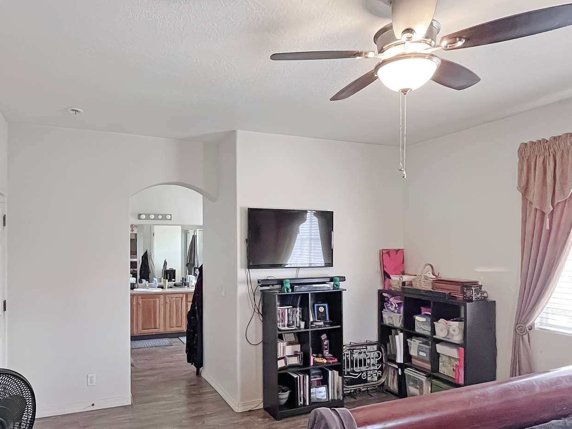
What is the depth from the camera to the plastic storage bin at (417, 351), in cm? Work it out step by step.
Edge pixels: (420, 337), (420, 367)
Actual size parallel to the image plane ≈ 30.1 cm
Size in the image = 367 - 337 = 30 px
Focal length ≈ 400 px
Depth = focal length · actual size / size in the image = 400 · 30.1 / 30 = 401.3 cm
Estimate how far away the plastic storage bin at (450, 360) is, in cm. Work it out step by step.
Edge pixels: (455, 344), (455, 382)
Actual size parallel to the image plane ≈ 34.9 cm
Size in the image = 382 - 344 = 38 px
Depth = focal length · actual size / size in the image = 400 · 34.9 / 38 = 367.4 cm
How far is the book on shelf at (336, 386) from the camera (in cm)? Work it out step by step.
Edge pixels: (335, 370), (335, 400)
Actual size parallel to the image plane ≈ 29.4 cm
Size in the image = 400 - 370 = 30 px
Depth = focal length · actual size / size in the image = 400 · 29.4 / 30 = 392.0 cm
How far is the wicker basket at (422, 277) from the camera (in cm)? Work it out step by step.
Edge pixels: (429, 263), (407, 286)
Actual size parallel to the image plane ≈ 32.3 cm
Size in the image = √((429 - 407)² + (286 - 263)²) = 32 px
Depth = focal length · actual size / size in the image = 400 · 32.3 / 32 = 403.7 cm
